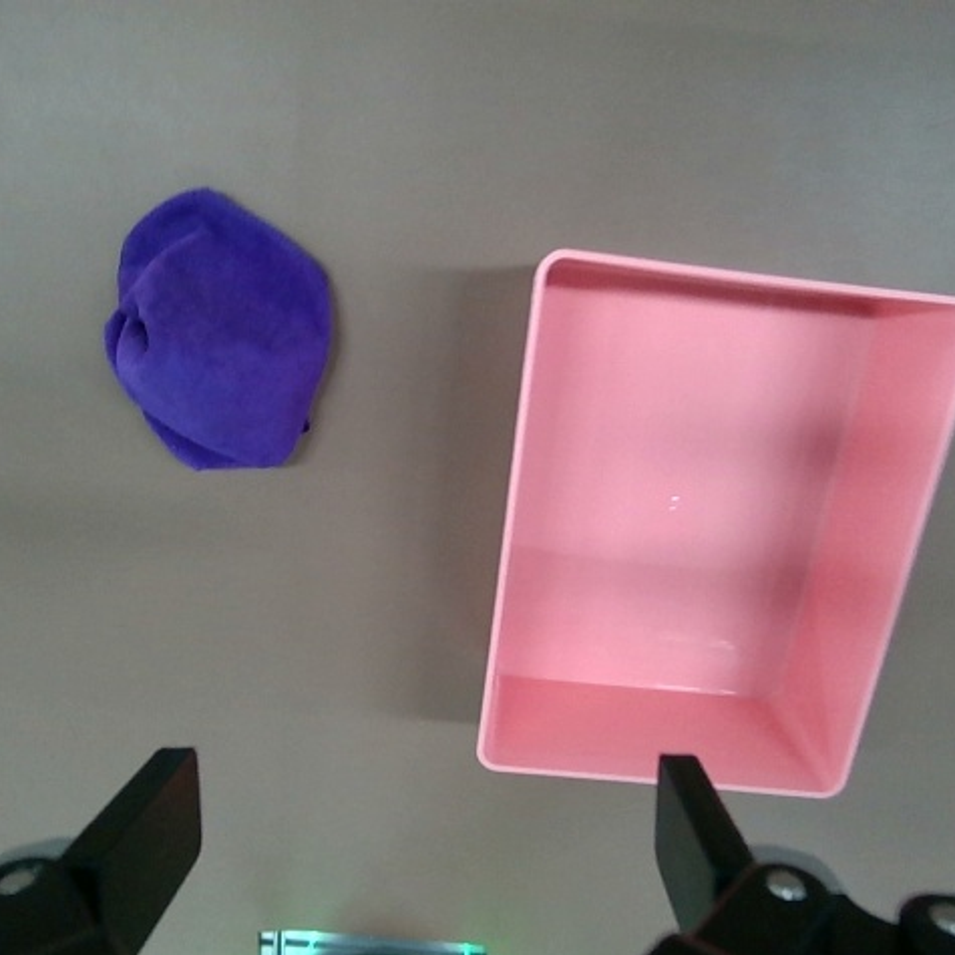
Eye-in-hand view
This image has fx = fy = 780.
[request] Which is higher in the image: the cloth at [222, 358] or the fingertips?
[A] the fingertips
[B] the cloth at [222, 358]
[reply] B
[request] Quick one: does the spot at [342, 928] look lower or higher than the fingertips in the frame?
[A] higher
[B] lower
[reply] B
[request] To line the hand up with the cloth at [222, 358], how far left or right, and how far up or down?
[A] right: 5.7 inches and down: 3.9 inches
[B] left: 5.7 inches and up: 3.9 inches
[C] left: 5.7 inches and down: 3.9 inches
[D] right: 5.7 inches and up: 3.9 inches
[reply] B
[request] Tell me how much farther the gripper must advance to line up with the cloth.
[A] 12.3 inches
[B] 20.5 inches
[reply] A
